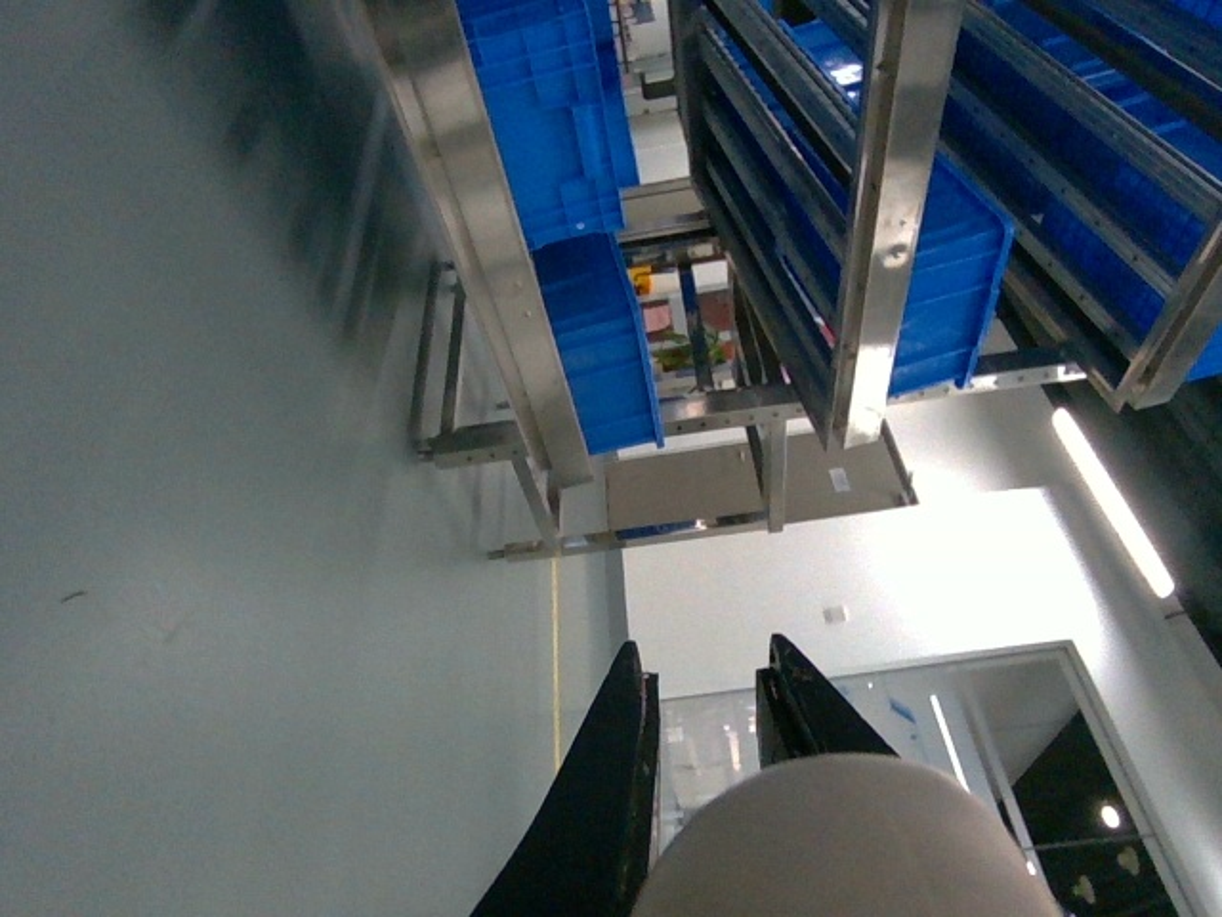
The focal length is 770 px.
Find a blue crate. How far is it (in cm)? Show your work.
Location: (625, 381)
Opposite edges: (562, 357), (644, 333)
Size in the image = √((644 - 562)² + (357 - 333)²) = 85 px
True size ≈ 14.2 cm
Distance from the camera = focal length · true size / size in the image = 770 · 14.2 / 85 = 128.6 cm
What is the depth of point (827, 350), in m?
1.476
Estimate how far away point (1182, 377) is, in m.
1.369
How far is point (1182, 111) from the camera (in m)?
1.190
